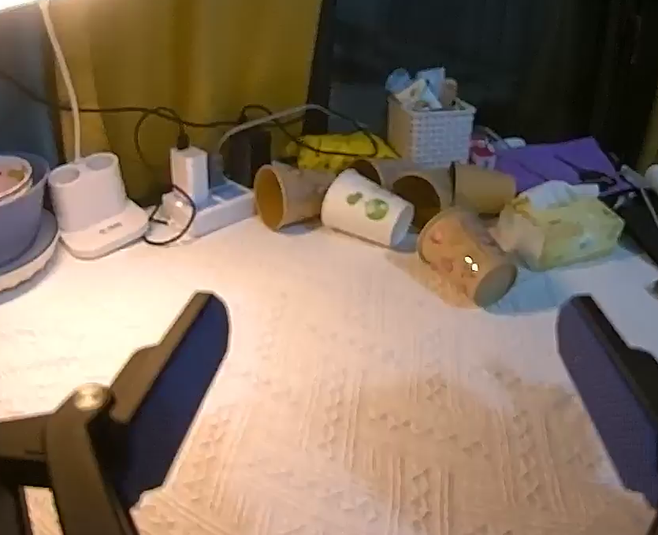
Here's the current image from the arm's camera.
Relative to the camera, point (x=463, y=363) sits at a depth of 375 mm.
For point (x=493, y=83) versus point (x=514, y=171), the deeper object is point (x=493, y=83).
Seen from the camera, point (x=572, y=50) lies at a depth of 1005 mm.
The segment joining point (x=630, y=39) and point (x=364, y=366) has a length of 1043 mm.
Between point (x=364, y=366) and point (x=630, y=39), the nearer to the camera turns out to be point (x=364, y=366).
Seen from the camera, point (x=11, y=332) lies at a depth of 356 mm.
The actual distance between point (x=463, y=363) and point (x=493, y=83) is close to 762 mm.
